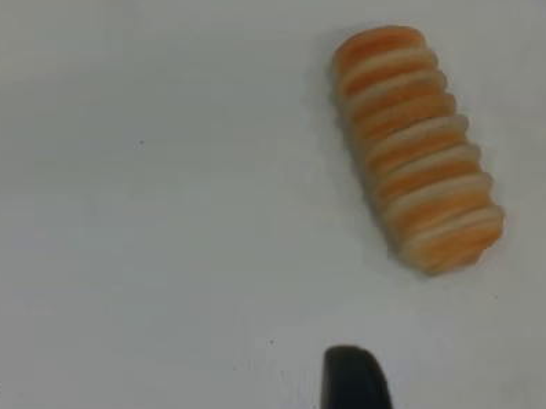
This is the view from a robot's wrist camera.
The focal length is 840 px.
**What distance separates pixel (301, 58) from the camera?**
Approx. 20.8 in.

**Can you estimate how far the bread located at (417, 148) is from pixel (148, 259)?**
Approx. 6.4 in.

**depth from camera for pixel (190, 336)**
Approx. 18.4 in.

**If you measured straight from pixel (301, 58) to pixel (13, 139) with a ruler, what would you get?**
Approx. 7.2 in.

**What distance separates pixel (222, 245) from pixel (341, 110)?**
Approx. 4.4 in.

